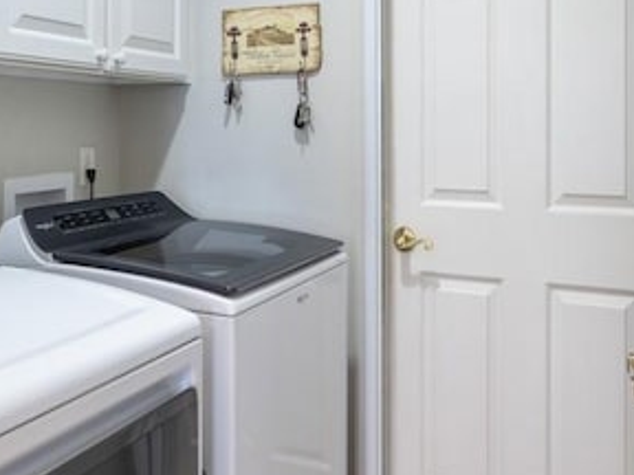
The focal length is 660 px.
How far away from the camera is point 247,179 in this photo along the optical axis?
2.10 m

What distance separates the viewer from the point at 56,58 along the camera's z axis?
1.49 m

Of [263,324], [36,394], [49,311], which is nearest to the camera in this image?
[36,394]

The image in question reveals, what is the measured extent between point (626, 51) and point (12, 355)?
1.62 meters

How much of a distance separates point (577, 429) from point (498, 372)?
0.24m

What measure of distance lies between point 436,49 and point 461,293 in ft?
2.34

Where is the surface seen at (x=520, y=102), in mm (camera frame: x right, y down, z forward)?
(564, -387, 1870)

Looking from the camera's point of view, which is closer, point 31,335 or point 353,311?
point 31,335

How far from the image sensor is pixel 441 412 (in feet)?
6.86

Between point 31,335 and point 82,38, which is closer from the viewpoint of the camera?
point 31,335

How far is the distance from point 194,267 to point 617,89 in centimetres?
120

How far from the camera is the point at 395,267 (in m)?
2.06

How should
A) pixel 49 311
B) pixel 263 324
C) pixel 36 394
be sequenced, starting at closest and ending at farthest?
pixel 36 394 → pixel 49 311 → pixel 263 324

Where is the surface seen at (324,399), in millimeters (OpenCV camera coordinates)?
(12, 399, 1797)

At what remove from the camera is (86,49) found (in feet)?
5.18

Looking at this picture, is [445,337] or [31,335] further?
[445,337]

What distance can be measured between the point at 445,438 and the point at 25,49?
5.20ft

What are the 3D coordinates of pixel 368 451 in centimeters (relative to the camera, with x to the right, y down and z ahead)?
(14, 61, 209)

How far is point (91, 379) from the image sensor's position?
3.29 ft

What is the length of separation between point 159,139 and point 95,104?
0.79 feet

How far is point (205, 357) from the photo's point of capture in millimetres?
1346

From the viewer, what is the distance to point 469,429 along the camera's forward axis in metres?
2.07

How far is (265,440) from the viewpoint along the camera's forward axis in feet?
4.88
